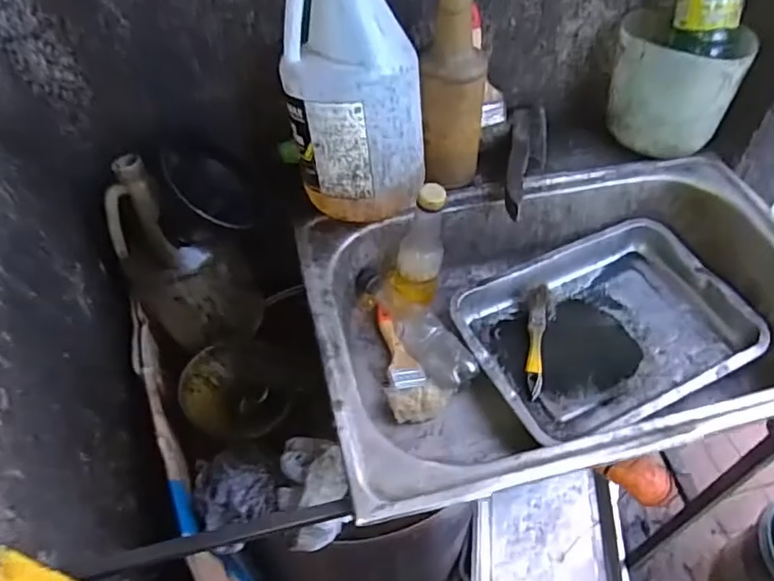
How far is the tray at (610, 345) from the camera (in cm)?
74.2
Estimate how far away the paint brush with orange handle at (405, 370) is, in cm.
69.5
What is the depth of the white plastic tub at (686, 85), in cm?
75.6
